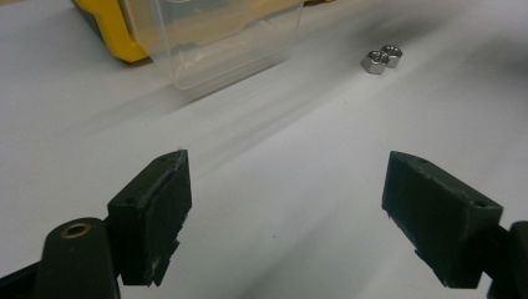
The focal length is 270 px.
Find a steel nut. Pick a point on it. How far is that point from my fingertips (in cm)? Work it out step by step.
Where the fingertips would meet: pixel (287, 167), depth: about 11.4 cm
Steel nut: pixel (375, 62), depth: about 26.1 cm
Ahead = object depth - fingertip depth = 26.1 - 11.4 = 14.7 cm
Right of the fingertips: about 9.8 cm
Down from the fingertips: about -9.2 cm
Straight-line distance = sqrt(ahead^2 + right^2 + down^2) = sqrt(14.7^2 + 9.8^2 + (-9.2)^2) = 19.9 cm
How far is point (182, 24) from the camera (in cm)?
17.1
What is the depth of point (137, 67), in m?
0.25
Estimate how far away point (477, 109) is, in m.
0.25
